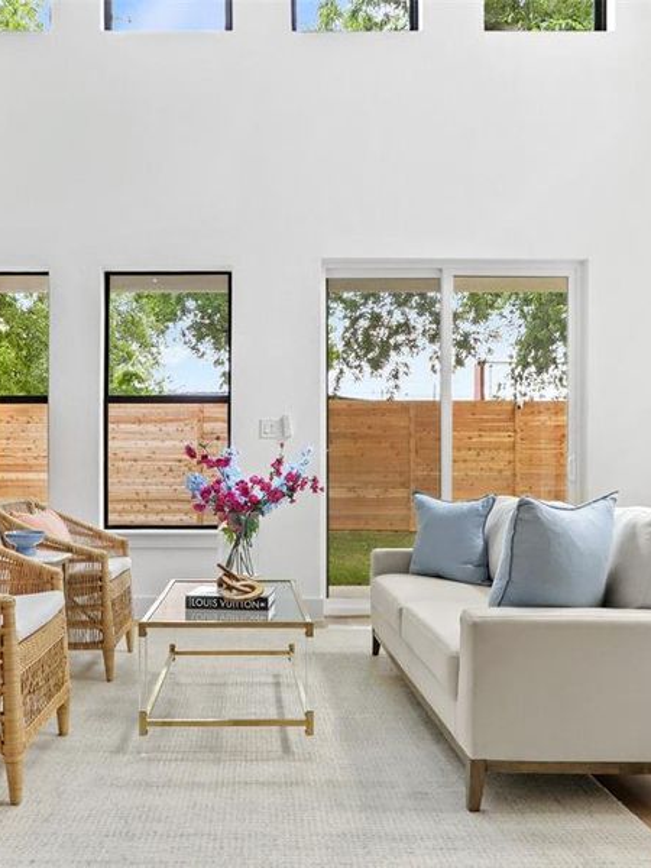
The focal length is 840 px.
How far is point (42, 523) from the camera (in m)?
4.316
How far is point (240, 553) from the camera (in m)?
3.488
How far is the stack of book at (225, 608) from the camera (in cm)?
308.6
